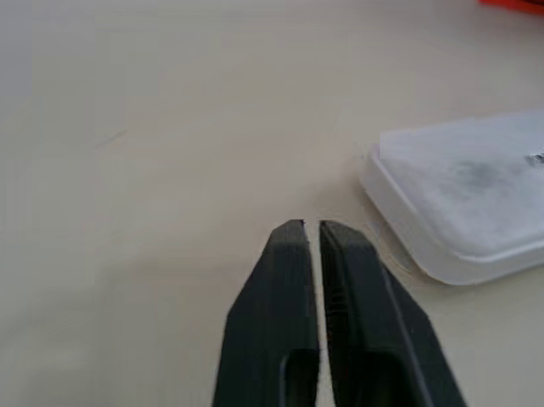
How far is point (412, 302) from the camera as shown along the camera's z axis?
2.65 inches

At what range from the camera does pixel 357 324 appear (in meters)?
0.06

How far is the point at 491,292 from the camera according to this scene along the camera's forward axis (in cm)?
14.3

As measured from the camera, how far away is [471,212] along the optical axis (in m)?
0.14

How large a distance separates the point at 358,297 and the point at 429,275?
89 millimetres

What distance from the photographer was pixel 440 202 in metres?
0.14

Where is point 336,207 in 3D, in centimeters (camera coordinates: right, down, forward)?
(2.8, 0.2, 16.8)

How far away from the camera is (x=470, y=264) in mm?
128

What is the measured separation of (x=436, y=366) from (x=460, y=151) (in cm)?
12.3

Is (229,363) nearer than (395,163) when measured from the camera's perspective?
Yes

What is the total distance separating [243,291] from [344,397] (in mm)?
25

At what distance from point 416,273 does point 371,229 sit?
25mm

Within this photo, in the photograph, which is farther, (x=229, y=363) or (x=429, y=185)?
(x=429, y=185)

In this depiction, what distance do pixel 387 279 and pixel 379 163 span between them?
0.312 feet

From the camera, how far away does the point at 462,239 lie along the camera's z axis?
0.424 feet

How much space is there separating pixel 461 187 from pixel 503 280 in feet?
0.13

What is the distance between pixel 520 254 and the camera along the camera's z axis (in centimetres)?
13.1

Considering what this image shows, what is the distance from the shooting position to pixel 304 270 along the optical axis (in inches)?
2.83

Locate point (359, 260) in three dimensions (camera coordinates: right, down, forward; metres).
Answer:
(0.017, 0.011, 0.073)

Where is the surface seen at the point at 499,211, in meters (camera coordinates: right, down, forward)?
(0.082, 0.003, 0.137)
